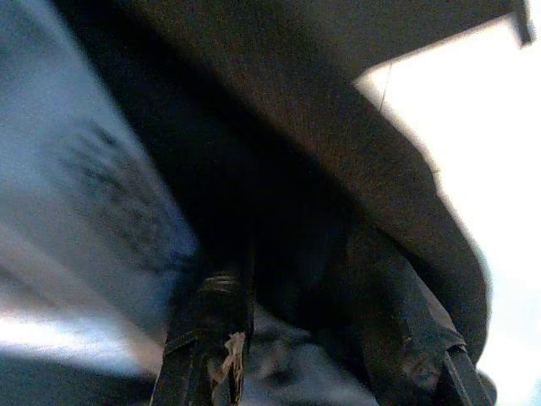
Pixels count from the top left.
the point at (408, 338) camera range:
6 cm
